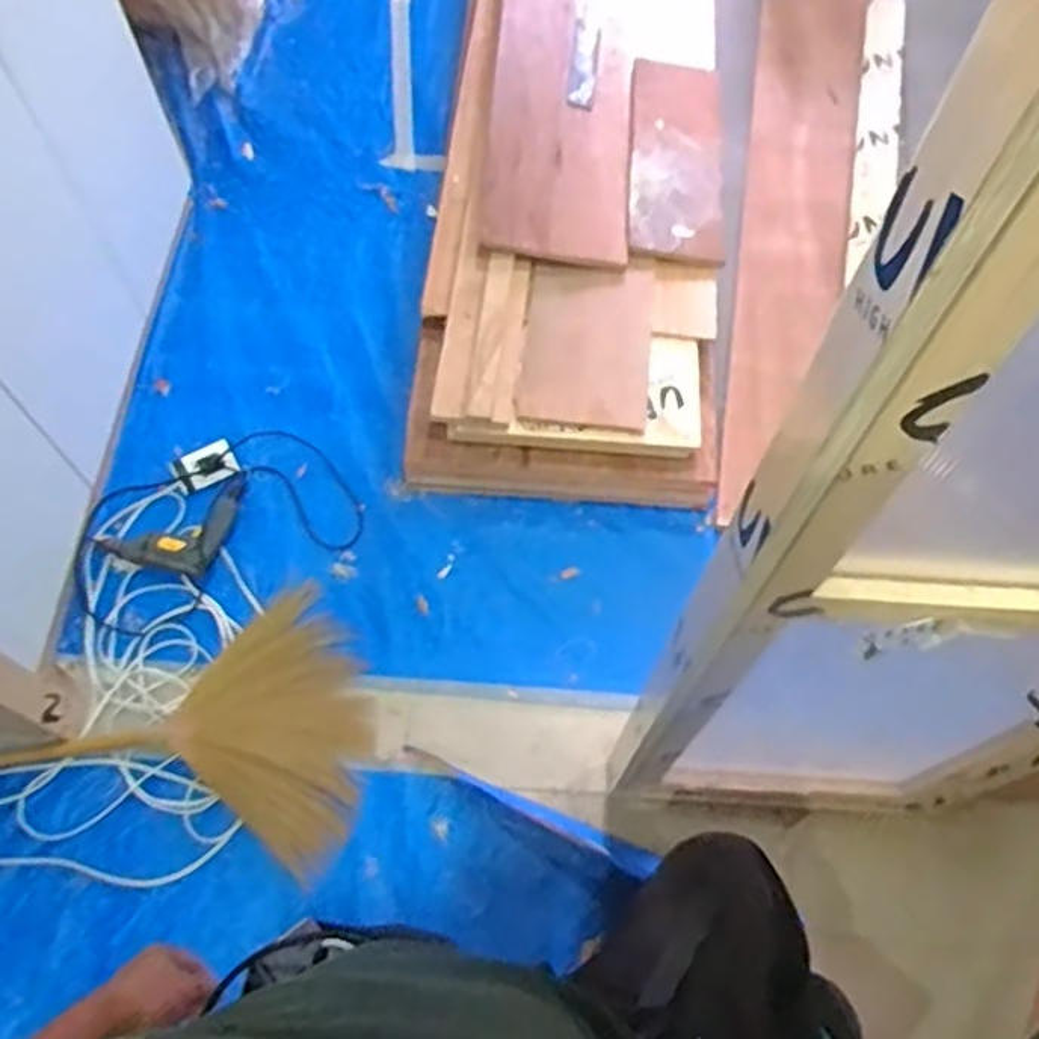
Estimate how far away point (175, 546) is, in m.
1.69
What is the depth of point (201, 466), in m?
1.79
